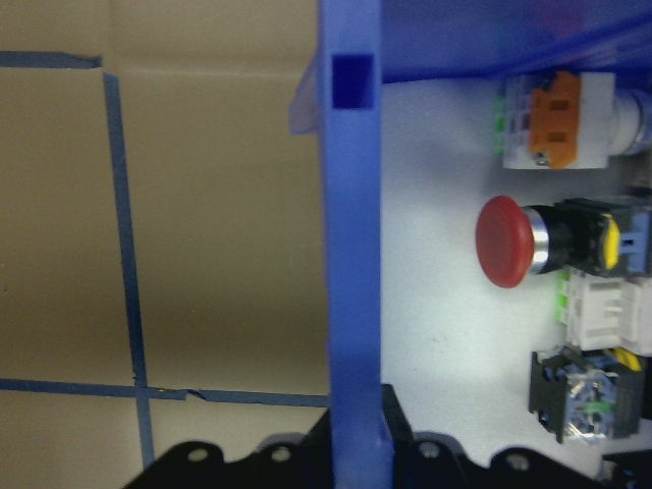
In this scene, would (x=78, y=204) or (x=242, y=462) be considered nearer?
(x=242, y=462)

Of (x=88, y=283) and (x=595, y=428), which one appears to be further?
(x=88, y=283)

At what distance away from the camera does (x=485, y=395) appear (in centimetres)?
23.2

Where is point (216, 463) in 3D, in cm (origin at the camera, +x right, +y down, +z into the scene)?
(-2.6, 5.0, 10.7)

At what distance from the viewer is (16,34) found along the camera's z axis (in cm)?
30.0

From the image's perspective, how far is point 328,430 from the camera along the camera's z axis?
0.413ft

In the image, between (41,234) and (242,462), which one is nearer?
(242,462)

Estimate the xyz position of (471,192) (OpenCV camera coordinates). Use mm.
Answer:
(63, -23, 210)

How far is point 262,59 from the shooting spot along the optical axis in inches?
11.73

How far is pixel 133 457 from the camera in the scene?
14.91 inches

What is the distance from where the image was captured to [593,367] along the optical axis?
0.206 metres

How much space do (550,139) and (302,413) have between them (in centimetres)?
26.9

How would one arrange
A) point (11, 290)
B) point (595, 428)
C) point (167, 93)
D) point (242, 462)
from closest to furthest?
point (242, 462) → point (595, 428) → point (167, 93) → point (11, 290)

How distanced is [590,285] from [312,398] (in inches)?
8.89

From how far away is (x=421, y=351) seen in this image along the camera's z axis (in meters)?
0.228

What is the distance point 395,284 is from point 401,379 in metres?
0.049

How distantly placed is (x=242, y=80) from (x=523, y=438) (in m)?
0.262

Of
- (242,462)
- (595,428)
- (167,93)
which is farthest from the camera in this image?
(167,93)

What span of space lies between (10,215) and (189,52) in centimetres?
17.3

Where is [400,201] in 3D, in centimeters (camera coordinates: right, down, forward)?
(3.2, -1.9, 21.3)

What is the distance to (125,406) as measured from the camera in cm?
36.7

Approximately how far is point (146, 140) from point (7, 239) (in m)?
0.129

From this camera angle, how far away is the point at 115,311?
34.7 cm
